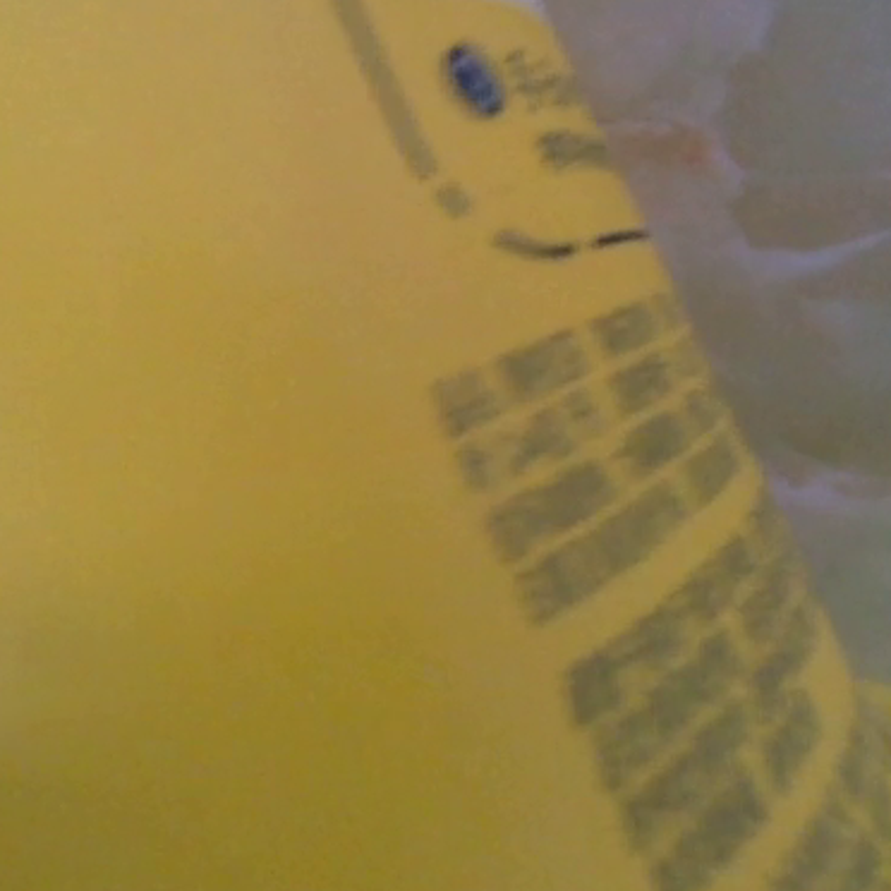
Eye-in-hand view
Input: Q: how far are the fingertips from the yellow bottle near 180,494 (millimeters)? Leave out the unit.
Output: 60
